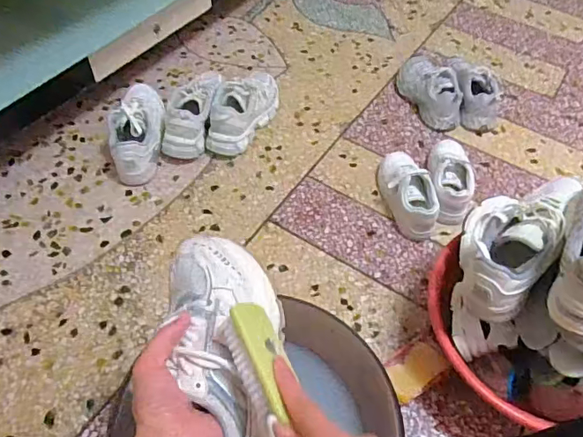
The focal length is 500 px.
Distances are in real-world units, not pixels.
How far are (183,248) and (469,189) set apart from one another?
733 millimetres

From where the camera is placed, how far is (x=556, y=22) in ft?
5.327

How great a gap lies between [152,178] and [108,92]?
0.359m

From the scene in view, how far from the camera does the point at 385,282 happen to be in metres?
0.970

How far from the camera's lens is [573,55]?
58.65 inches

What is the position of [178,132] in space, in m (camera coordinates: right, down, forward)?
(-0.264, -0.201, 1.161)

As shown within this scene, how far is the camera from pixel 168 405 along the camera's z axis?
1.227 feet

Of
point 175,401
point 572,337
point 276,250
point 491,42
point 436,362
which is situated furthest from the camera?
point 491,42

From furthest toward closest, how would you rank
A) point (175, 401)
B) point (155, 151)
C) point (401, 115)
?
point (401, 115) → point (155, 151) → point (175, 401)

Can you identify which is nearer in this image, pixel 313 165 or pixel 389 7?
pixel 313 165

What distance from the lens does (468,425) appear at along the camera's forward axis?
810mm

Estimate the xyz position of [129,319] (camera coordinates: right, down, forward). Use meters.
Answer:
(-0.303, 0.188, 0.926)

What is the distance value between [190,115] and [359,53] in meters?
0.612

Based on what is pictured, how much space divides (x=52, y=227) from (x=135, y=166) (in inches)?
8.78

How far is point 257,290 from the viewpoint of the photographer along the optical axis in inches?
19.01

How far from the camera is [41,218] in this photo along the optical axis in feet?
3.621

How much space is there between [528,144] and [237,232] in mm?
762

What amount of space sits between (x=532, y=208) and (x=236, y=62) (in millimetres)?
983

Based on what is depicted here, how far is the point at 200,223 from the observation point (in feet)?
3.489

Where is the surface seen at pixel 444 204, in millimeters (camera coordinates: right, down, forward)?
(317, -28, 1025)

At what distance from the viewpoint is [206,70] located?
4.628ft

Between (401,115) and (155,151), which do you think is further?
(401,115)
